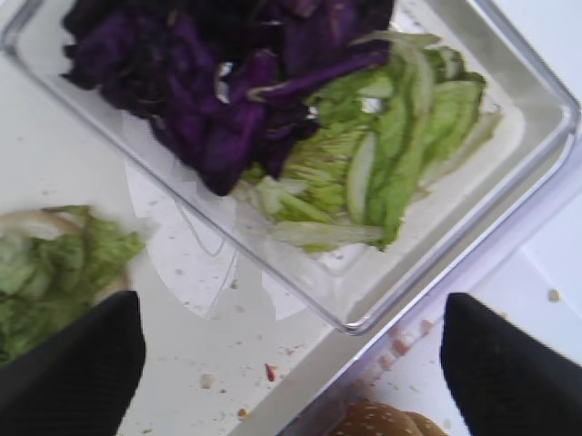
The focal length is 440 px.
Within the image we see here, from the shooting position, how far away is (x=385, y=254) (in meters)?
0.24

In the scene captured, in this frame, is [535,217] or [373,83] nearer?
[373,83]

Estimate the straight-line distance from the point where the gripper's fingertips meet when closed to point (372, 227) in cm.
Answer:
11.0

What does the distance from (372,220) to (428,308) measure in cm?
7.3

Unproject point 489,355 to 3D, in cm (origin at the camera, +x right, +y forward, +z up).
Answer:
(4.1, 9.4, -3.2)

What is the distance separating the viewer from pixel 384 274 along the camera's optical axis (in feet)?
0.81

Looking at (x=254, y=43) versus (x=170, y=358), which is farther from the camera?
(x=170, y=358)

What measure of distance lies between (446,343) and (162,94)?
15.1 centimetres

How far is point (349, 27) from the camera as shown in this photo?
19.3cm

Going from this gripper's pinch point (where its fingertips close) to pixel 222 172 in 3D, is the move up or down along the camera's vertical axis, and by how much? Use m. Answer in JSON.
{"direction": "up", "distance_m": 0.048}

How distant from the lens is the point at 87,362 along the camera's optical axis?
91 mm

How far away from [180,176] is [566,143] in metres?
0.19

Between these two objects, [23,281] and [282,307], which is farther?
[282,307]

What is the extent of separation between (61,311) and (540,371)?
197mm

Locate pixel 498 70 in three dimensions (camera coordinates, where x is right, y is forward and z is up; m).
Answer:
(0.101, 0.221, 0.066)

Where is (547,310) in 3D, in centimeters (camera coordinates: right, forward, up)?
(14.8, 26.0, -6.2)

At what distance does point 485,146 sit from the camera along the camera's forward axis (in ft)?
0.76

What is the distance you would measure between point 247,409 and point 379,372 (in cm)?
8.1

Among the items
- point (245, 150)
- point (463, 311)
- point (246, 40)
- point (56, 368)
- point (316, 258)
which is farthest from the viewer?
point (316, 258)

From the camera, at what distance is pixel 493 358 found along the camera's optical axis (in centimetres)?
9.3

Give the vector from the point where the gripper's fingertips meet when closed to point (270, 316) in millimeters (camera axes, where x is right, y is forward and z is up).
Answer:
(-13, 130, -30)

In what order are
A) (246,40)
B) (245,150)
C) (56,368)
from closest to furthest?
(56,368), (246,40), (245,150)

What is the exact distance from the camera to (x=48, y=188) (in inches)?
8.81

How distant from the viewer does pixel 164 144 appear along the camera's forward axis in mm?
201

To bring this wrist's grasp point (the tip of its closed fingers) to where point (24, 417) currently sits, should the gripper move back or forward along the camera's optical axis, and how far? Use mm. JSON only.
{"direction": "back", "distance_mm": 49}

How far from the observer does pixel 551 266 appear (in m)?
0.25

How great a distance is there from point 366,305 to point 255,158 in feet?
0.33
